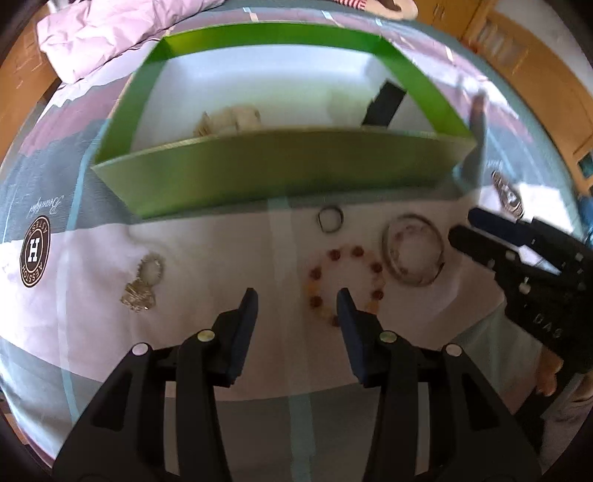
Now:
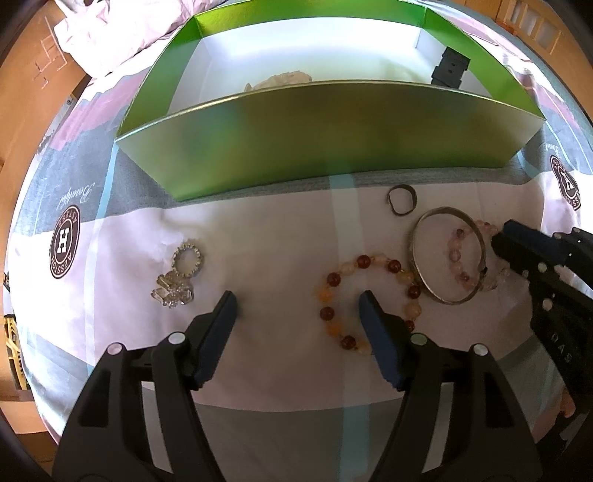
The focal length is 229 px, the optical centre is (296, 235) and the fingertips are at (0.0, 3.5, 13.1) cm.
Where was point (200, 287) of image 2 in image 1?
[161, 295]
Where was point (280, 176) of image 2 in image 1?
[228, 200]
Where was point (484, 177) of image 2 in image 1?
[414, 195]
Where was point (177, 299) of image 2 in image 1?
[142, 304]
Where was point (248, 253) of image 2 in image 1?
[201, 266]
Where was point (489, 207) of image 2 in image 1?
[412, 222]
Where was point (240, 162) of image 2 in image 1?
[196, 190]
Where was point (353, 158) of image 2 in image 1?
[287, 185]
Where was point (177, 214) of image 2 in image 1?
[140, 231]
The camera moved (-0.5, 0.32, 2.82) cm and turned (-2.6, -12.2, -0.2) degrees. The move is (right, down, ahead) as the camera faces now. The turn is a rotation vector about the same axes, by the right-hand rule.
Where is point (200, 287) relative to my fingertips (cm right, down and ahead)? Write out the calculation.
Same point in image 1: (161, 295)
Lens distortion: too large to triangulate
Estimated depth ≈ 12.5 cm
Right of the camera ≈ -5.7 cm
Down from the camera ≈ 3.1 cm
From the fingertips = (right, down, depth) - fingertips = (-5.7, 3.1, 12.5) - (0.0, 3.5, 13.1) = (-5.7, -0.4, -0.6) cm
Would the fingertips close on that exact spot? no
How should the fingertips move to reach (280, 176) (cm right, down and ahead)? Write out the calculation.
Same point in image 1: (228, 200)
Lens distortion: small
Without the rotation = (228, 200) rotated by (2.6, 12.2, 0.2) degrees = (278, 191)
Disparity in y = 191 - 176 = 15 px
Pixels from centre = 191 - 235 = -44 px
Depth = (focal length * move down - pixels from centre * move ahead) / disparity = (229 * 0.32 - (-44) * 2.82) / 15 = (73.28 - (-124.08)) / 15 = 197.36 / 15 = 13.2 cm
Right of the camera = (x - centre x) * depth / focal length = (280 - 296) * 13.2 / 229 = -0.9 cm
Down from the camera = (y - centre y) * depth / focal length = (176 - 235) * 13.2 / 229 = -3.4 cm
From the fingertips = (right, down, depth) - fingertips = (-0.9, -3.4, 13.2) - (0.0, 3.5, 13.1) = (-0.9, -6.9, 0.1) cm
Would the fingertips close on that exact spot? no
